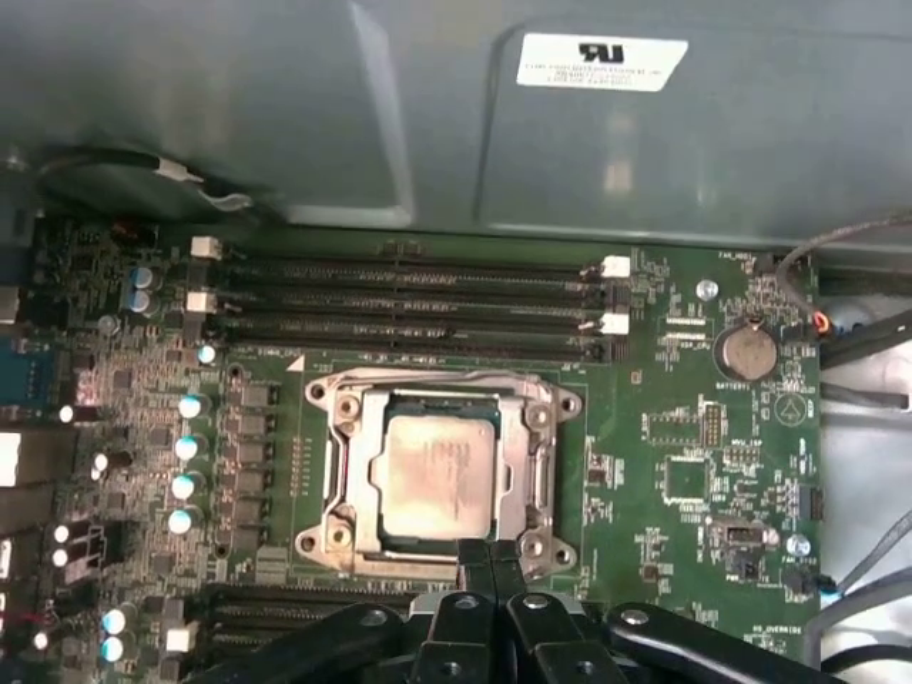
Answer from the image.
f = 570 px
To grasp the coin battery, the gripper must open about 2 cm.
The range from the camera to the green motherboard is 21 cm.
As far as I can tell, the cpu cover is 20 cm from the camera.
The image puts the coin battery at a depth of 21 cm.
